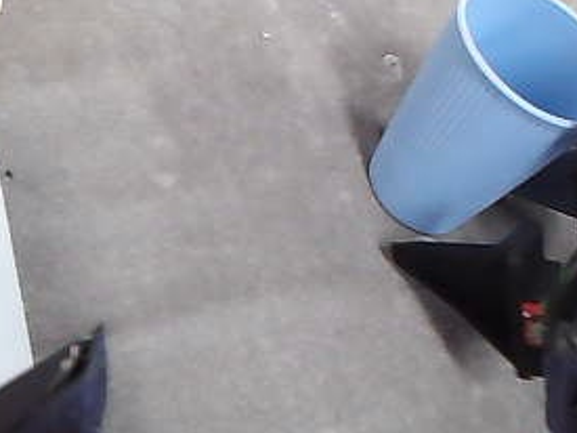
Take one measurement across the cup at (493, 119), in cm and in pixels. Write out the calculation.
Physical size ≈ 7.1 cm
Opposite edges: (416, 75), (558, 157)
Size in pixels = sqrt((558 - 416)^2 + (157 - 75)^2) = 164 px
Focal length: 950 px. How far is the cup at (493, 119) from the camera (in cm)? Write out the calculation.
Depth = focal length * physical size / size in pixels = 950 * 7.1 / 164 = 41.1 cm
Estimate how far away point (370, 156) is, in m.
0.482
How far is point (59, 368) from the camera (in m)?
0.115
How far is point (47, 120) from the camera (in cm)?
40.5
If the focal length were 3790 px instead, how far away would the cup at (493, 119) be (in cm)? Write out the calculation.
Depth = focal length * physical size / size in pixels = 3790 * 7.1 / 164 = 164.1 cm
